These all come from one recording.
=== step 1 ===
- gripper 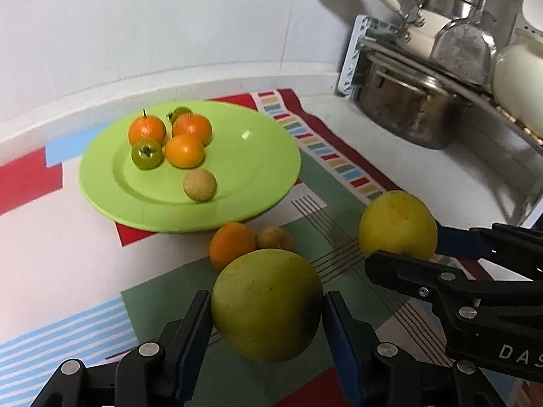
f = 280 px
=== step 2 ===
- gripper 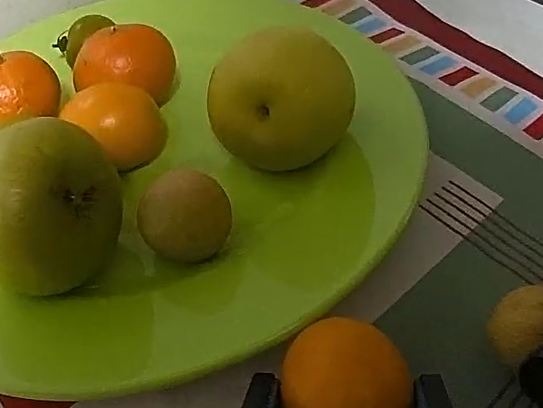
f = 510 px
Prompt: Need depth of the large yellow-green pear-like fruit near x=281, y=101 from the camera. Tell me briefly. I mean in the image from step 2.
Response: Roughly 0.148 metres.

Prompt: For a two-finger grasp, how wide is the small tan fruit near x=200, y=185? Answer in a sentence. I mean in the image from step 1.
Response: I'd estimate 0.029 metres.

